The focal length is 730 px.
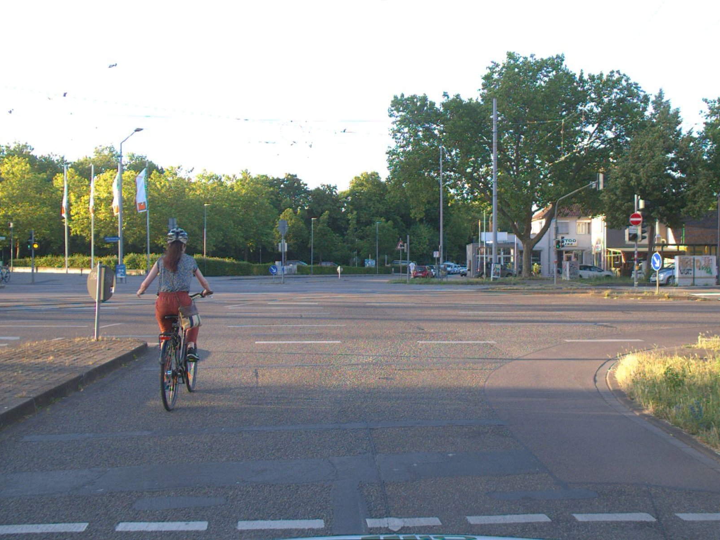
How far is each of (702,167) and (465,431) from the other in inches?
2283

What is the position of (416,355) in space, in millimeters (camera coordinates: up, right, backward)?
(-1333, 917, -11832)

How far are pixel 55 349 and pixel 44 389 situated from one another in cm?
358

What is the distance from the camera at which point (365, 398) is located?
818 centimetres

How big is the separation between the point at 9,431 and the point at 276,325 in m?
9.87

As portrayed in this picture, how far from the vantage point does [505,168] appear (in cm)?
5729

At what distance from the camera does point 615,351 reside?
1242cm

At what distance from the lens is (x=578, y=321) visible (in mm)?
17186

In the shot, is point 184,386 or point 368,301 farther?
point 368,301

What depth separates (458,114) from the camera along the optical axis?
2156 inches

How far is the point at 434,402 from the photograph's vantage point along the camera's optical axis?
791 centimetres

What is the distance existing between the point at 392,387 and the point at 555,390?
6.54ft

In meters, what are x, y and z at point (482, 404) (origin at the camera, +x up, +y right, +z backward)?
(-1.40, 1.34, -7.89)

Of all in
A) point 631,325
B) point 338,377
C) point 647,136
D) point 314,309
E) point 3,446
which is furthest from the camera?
point 647,136

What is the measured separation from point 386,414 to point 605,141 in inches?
2245

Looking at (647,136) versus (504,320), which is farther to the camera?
(647,136)

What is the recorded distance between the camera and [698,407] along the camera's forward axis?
6.83m

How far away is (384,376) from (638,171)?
4256cm

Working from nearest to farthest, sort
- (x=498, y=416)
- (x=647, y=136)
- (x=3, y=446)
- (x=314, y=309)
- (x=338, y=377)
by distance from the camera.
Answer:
(x=3, y=446), (x=498, y=416), (x=338, y=377), (x=314, y=309), (x=647, y=136)

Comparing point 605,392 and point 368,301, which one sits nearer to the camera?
point 605,392

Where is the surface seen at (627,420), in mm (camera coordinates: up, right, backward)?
(-1421, 2651, -7138)

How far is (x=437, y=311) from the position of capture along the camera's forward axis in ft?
65.2

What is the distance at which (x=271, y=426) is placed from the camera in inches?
262
